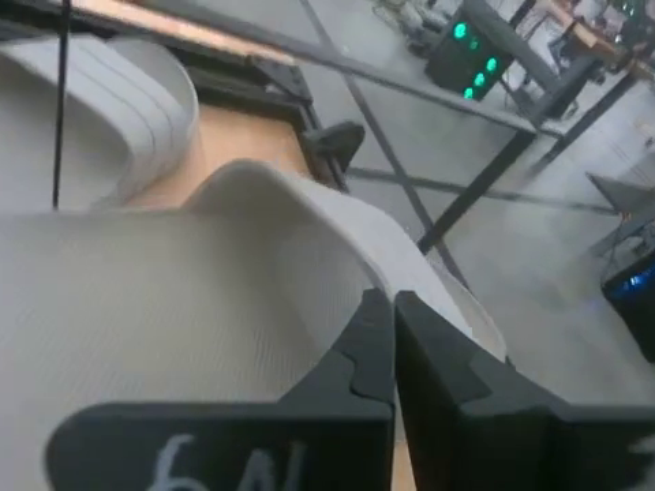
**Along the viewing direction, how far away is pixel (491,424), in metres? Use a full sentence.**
Pixel (491,424) sits 0.049 m from the camera.

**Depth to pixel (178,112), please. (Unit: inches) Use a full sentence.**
From the lens, pixel (178,112) is about 11.9 in away.

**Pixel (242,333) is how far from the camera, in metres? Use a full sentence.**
The camera sees pixel (242,333) at a depth of 0.146 m.

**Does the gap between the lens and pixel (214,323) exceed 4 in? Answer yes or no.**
Yes.

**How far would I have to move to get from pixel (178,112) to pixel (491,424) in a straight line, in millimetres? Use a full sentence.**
From pixel (178,112) to pixel (491,424) it is 302 mm.

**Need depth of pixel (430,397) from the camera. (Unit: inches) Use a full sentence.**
Pixel (430,397) has a depth from the camera of 2.6 in.

